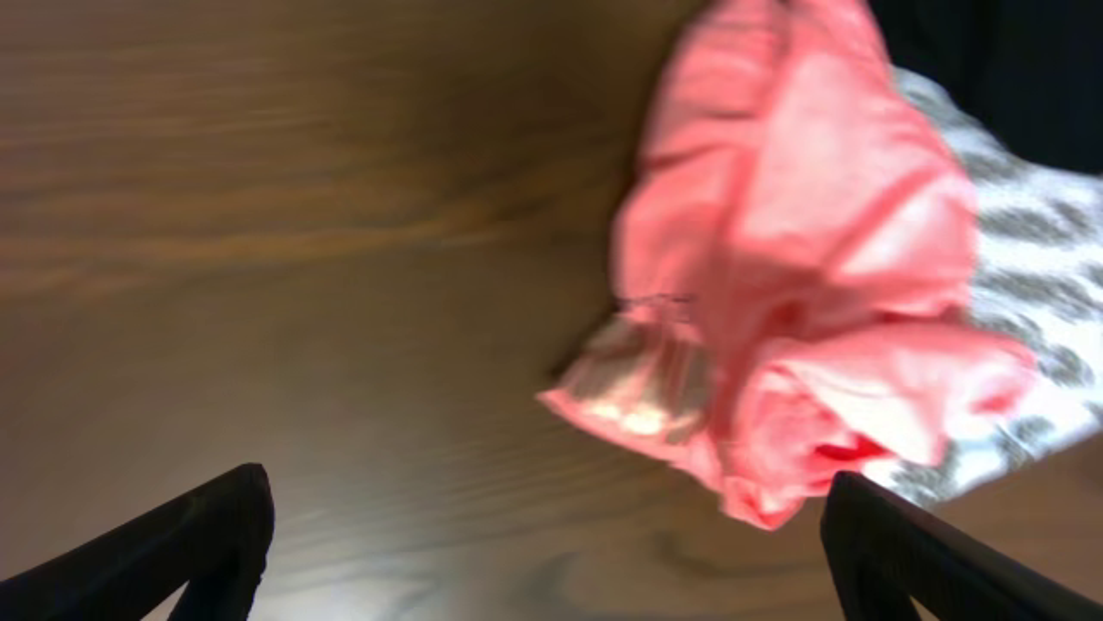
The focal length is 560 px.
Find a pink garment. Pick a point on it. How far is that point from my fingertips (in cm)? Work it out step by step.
Where the fingertips would meet: pixel (545, 513), depth ≈ 9.5 cm
Pink garment: pixel (786, 364), depth ≈ 22.2 cm
Forward = object depth - fingertip depth = 22.2 - 9.5 = 12.7 cm
Right of the fingertips ≈ 9.6 cm
Down from the fingertips ≈ -1.2 cm
Distance = √(forward² + right² + down²) = √(12.7² + 9.6² + (-1.2)²) = 16.0 cm
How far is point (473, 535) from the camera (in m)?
0.303
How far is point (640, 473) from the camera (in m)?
0.324
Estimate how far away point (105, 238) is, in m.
0.284
